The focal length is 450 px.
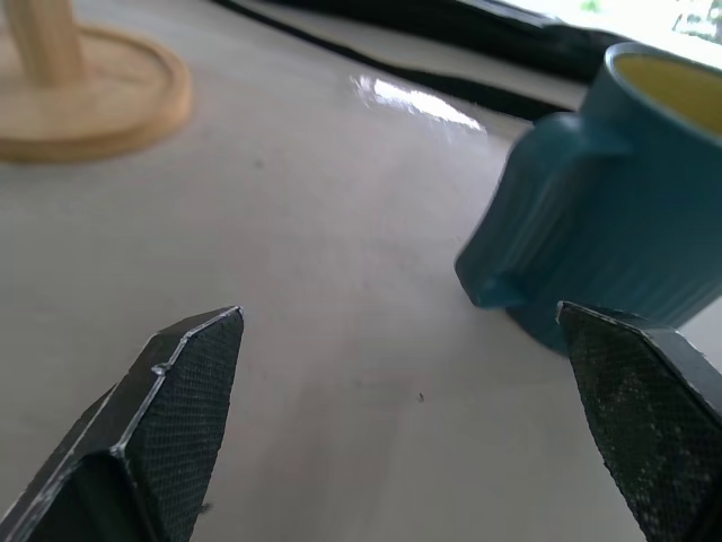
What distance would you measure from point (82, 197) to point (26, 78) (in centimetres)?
9.2

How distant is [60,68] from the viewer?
8.61 inches

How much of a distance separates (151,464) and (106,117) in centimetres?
20.6

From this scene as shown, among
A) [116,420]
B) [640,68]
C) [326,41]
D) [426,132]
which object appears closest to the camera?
[116,420]

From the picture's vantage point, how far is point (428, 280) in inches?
7.39

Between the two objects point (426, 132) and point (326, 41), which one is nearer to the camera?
point (426, 132)

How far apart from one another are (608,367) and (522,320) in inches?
3.76

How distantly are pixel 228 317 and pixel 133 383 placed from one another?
1.14 inches

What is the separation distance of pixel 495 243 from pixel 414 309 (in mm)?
40

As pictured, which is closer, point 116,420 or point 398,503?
point 116,420

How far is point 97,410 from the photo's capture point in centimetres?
6.2

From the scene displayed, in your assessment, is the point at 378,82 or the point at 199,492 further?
the point at 378,82

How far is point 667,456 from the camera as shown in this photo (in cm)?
6.6

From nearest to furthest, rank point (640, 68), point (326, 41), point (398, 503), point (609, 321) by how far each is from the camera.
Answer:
1. point (609, 321)
2. point (398, 503)
3. point (640, 68)
4. point (326, 41)

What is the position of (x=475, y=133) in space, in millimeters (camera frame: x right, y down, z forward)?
(81, -92, 296)

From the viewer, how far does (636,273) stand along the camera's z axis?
0.458 ft

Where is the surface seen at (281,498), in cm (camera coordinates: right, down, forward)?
(-1.9, 6.0, 11.6)

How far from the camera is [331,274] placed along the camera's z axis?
182 millimetres

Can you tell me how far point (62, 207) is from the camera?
0.182 meters

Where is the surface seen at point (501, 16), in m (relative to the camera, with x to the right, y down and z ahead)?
(0.120, -0.209, 0.360)

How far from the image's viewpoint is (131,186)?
19.9 cm

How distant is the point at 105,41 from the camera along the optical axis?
0.269 m

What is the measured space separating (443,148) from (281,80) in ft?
0.393
